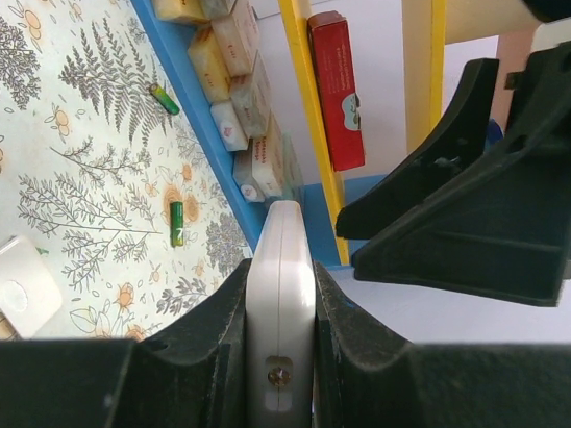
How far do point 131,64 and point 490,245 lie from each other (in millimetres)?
325

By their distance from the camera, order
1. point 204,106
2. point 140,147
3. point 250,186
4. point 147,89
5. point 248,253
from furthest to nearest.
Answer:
point 248,253, point 250,186, point 204,106, point 147,89, point 140,147

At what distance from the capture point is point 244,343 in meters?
0.09

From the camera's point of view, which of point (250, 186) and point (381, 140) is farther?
point (381, 140)

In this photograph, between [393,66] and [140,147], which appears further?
[393,66]

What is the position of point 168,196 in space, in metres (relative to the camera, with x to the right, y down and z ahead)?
(-0.112, -0.017, 0.392)

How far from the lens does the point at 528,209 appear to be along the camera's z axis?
159 mm

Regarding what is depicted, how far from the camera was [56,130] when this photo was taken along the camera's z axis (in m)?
0.26

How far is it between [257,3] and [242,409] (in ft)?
2.99

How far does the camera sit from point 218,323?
0.286 ft

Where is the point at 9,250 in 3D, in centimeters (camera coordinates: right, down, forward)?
(-14.3, 1.9, 20.9)

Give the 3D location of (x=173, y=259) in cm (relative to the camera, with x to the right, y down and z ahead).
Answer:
(-10.6, 4.4, 38.8)

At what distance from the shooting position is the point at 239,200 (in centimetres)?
56.8

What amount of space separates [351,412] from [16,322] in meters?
0.21

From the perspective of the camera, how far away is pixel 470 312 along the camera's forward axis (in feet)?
2.33

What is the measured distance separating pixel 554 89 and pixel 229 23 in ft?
1.26

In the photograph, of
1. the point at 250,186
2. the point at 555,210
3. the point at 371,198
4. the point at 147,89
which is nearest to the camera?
the point at 555,210

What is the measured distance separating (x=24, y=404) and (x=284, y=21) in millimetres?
394

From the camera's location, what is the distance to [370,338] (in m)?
0.08

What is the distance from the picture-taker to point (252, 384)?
9.2 centimetres

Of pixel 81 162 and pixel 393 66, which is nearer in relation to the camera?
pixel 81 162

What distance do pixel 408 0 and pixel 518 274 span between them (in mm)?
427

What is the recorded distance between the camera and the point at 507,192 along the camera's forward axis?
0.16 m
